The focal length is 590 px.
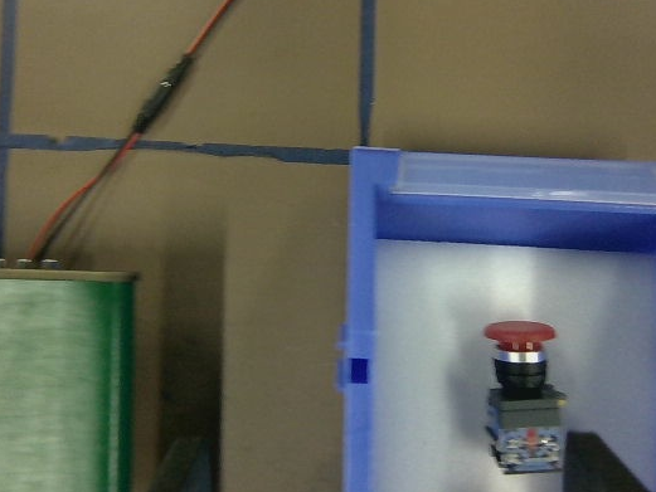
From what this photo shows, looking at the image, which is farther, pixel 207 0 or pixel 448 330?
pixel 207 0

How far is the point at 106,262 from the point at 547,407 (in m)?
0.28

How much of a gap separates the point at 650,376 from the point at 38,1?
0.45 meters

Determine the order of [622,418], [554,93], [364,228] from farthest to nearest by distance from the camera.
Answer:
[554,93]
[622,418]
[364,228]

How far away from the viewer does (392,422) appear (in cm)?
34.8

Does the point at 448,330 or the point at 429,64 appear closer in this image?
the point at 448,330

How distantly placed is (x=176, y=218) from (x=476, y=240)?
0.19m

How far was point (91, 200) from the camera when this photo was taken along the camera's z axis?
387 millimetres

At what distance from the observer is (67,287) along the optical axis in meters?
0.32

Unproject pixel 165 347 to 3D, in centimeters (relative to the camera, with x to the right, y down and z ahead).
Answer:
(-10.5, 6.6, 38.3)

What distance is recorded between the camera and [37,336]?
317 millimetres

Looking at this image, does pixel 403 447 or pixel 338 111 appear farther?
pixel 338 111

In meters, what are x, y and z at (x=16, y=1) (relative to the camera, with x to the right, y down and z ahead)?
(-0.206, -0.162, 0.389)

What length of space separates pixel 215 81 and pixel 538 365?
10.40 inches

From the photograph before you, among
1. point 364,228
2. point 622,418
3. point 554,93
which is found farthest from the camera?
point 554,93

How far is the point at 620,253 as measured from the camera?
34.7 cm

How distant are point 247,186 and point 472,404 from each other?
0.20 metres

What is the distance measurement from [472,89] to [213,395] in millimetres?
261

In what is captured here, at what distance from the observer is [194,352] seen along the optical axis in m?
0.38

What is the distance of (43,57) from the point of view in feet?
1.27

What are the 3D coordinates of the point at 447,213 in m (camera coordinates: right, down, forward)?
(0.066, -0.018, 0.323)

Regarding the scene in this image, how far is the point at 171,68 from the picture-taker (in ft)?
1.26

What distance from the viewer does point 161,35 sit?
386mm
